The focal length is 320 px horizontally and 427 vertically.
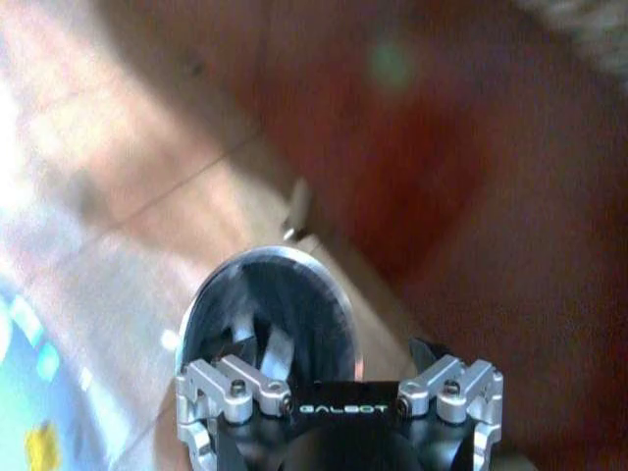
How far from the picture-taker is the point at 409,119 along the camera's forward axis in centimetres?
43.3

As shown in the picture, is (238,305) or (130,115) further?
(130,115)

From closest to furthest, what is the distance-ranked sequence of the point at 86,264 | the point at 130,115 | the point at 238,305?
the point at 238,305, the point at 86,264, the point at 130,115

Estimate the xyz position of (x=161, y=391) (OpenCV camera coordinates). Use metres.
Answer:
(-0.295, 0.214, 0.603)

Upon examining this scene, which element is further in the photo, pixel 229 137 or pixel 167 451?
pixel 229 137

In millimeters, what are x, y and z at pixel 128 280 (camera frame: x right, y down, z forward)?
(-393, 61, 662)

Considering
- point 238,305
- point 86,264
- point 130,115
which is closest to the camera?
point 238,305

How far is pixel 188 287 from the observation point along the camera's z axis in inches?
27.23

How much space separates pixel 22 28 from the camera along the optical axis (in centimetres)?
81.5

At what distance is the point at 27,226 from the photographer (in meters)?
0.643

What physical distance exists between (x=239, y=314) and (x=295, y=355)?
10.6 cm

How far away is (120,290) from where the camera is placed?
648 mm

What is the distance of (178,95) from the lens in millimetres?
881

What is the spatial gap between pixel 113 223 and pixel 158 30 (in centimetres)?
50.4

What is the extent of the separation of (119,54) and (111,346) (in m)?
0.625

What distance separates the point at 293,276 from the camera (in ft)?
1.587

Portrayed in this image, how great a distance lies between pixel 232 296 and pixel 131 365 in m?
0.269

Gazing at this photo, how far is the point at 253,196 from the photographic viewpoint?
0.825 metres

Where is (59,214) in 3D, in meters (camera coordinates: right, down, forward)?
(-0.546, -0.043, 0.671)

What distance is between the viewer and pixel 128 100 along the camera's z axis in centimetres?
82.8

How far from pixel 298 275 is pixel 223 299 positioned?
0.119 meters

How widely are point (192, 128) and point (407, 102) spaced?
633 millimetres

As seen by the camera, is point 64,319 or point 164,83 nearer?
point 64,319
